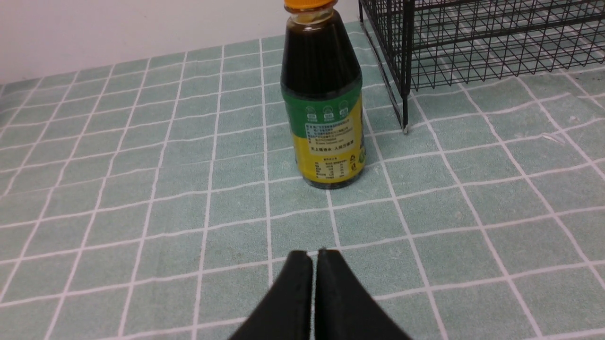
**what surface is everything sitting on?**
A light grey tiled surface

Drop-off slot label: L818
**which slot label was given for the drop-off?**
L818

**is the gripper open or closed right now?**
Looks closed

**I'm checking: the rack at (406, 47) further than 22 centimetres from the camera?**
Yes

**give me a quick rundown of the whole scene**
A dark bottle or jar with a green and yellow label and an orange cap stands on a light grey tiled surface. A black wire mesh rack or basket is at the upper right, and a dark gripper pokes in from the bottom edge.

